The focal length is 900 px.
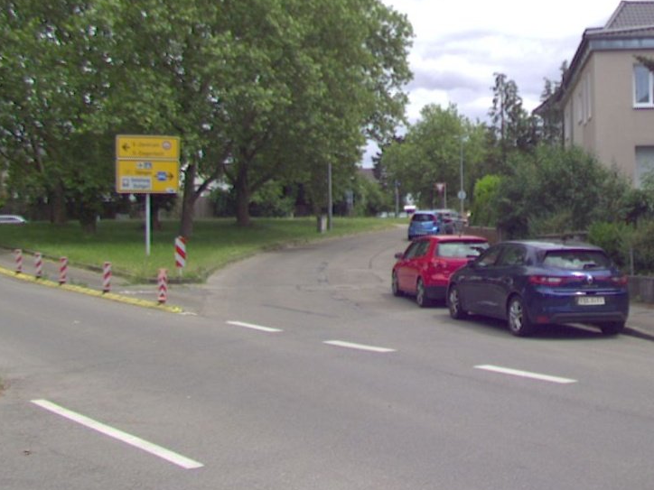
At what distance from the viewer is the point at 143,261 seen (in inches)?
1206

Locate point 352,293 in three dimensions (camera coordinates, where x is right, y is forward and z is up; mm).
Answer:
(704, 22833, -1194)

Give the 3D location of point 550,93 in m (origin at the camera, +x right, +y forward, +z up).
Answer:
(11.78, 46.18, 7.77)

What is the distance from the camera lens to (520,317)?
522 inches

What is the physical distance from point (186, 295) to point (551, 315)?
1149 cm

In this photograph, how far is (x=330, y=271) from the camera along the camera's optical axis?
31.2 m

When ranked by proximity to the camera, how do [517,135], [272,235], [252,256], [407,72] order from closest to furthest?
[252,256] → [517,135] → [272,235] → [407,72]

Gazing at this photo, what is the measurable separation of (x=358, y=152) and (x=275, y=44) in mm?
9132

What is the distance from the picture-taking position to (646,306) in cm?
1596

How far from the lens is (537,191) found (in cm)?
2282

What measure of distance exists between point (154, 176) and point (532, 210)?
14238 millimetres

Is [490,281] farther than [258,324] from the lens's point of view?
No

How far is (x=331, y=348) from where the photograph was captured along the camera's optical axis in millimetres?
12229

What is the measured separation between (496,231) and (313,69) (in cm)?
1356

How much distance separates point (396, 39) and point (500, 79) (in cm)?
1199

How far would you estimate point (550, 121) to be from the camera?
45372 millimetres

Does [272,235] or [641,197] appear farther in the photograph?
[272,235]

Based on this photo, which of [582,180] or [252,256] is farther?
[252,256]

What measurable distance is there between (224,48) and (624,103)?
16634 mm

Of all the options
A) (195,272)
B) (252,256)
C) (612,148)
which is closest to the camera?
(195,272)

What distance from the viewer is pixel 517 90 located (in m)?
46.7

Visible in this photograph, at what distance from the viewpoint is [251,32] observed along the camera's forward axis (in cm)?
4536

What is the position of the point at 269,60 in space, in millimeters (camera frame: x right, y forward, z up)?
(-2245, 37726, 7391)
